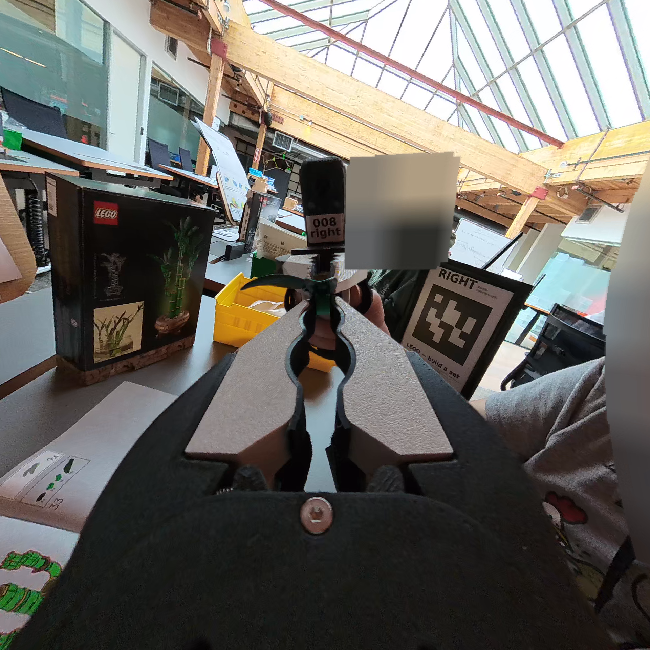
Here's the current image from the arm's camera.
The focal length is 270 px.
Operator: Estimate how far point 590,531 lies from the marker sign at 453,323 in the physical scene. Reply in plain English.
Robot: 437 millimeters
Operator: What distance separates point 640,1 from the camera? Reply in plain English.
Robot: Close to 3756 millimeters.
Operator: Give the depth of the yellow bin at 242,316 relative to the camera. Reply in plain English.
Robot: I'd estimate 553 millimeters.
